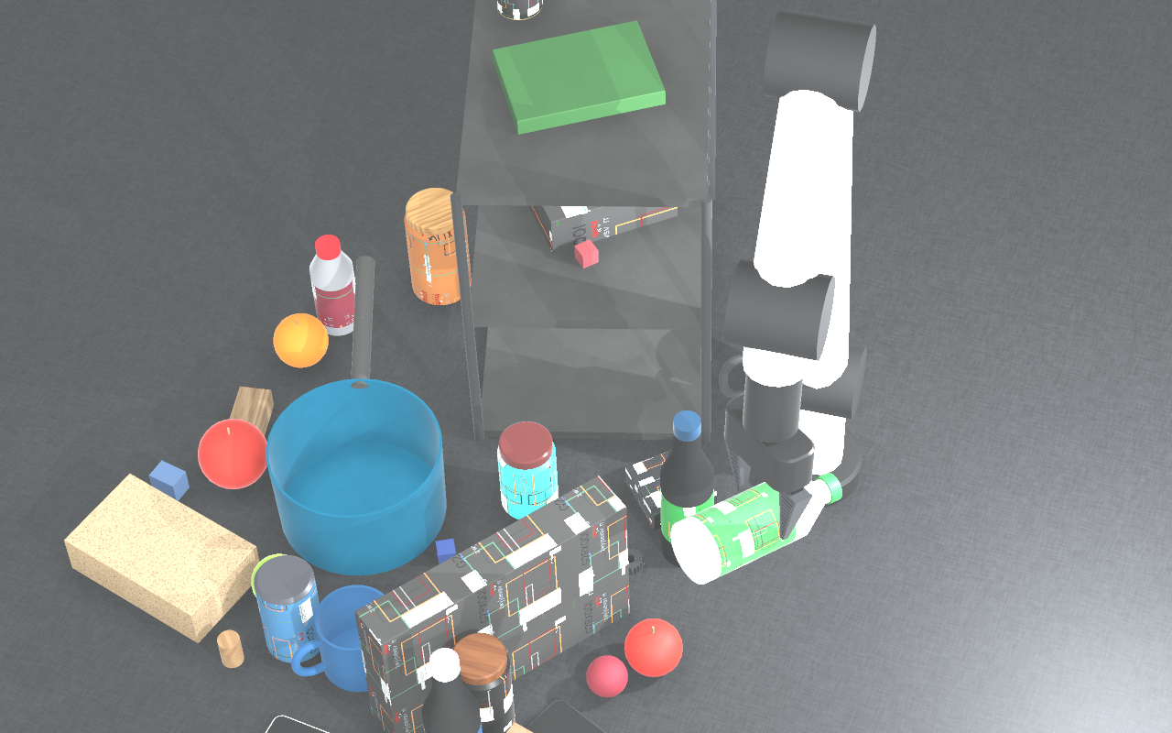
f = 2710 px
### Compute the norm of the vector from the jar located at <433, 246> to the cylinder located at <230, 649>. Give it in m. Format: JSON
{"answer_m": 0.6}

### Estimate the real-world distance between the spot at pixel <227, 10> and the pot located at <358, 464>. Give it in m. Format: JSON
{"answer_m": 0.8}

### 6 metres: is the spot at pixel <76, 236> farther than that from the camera? Format: JSON
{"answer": false}

### Where along the depth axis is the cylinder located at <230, 649>, counting from the camera in m? Format: JSON
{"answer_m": 3.0}

### Estimate how far from the lens the spot at pixel <227, 10> is. Give it in m. Format: JSON
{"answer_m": 3.7}

### For this image, determine the depth of the spot at pixel <593, 390>. Give it in m. Format: JSON
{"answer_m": 3.2}

### how far away is the block located at <169, 480> from the spot at pixel <608, 607>
Give it in m. Format: JSON
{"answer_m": 0.5}

### How far away from the viewer does the jar located at <433, 246> sit in m? Format: JSON
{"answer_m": 3.3}

